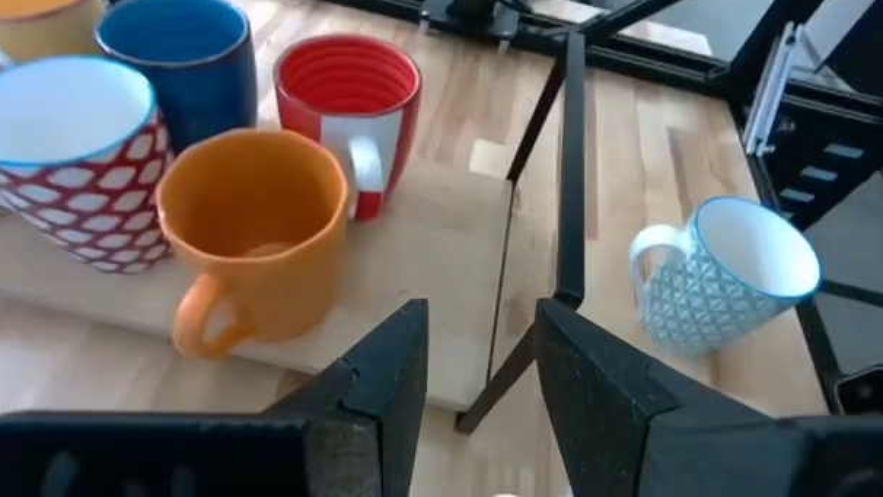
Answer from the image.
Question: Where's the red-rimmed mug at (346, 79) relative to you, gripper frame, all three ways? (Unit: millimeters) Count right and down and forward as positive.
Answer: (-78, -48, +242)

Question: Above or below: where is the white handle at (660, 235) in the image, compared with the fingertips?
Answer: above

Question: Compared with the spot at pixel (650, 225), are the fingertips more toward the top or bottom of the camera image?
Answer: bottom

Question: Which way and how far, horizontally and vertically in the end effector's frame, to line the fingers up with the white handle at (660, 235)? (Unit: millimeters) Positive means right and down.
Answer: (+136, +52)

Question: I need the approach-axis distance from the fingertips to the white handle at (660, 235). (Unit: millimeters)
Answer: 207

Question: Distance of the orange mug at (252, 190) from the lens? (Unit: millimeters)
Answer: 277

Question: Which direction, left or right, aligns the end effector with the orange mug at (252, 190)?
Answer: left

